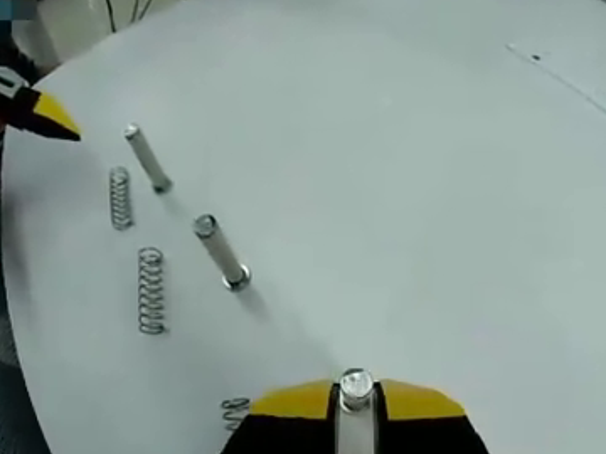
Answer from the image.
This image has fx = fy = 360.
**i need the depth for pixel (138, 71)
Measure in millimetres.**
371 mm.

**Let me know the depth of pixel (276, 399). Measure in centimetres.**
9.0 cm.

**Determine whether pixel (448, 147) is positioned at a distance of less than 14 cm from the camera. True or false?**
False.

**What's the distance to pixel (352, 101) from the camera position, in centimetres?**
29.1 cm.

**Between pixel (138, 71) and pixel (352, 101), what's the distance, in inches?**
10.5 in.

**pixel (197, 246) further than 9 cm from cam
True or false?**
True.

